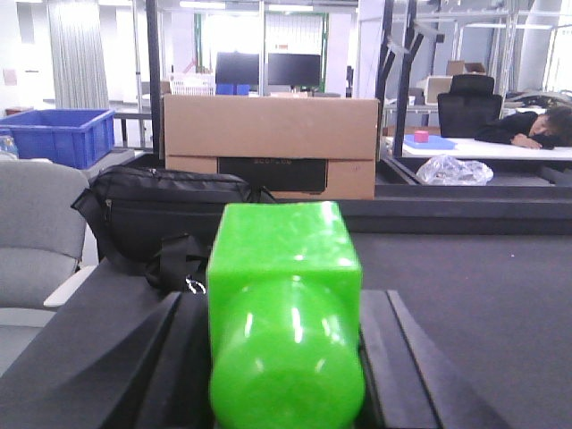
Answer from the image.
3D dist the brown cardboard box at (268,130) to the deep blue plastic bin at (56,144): 104 cm
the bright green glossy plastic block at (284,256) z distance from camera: 9 cm
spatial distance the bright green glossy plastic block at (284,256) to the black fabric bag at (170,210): 68 cm
